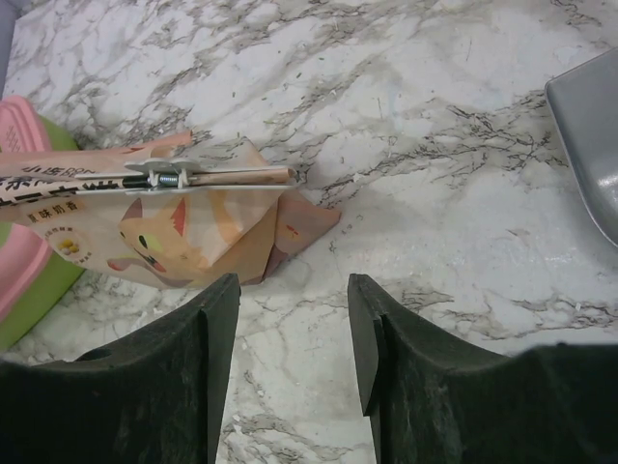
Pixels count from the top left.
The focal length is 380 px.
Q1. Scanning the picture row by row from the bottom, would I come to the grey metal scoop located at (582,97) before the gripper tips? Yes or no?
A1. no

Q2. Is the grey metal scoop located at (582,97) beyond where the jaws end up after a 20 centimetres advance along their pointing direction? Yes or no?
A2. no

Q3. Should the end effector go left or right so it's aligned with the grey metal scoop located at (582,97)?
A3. right

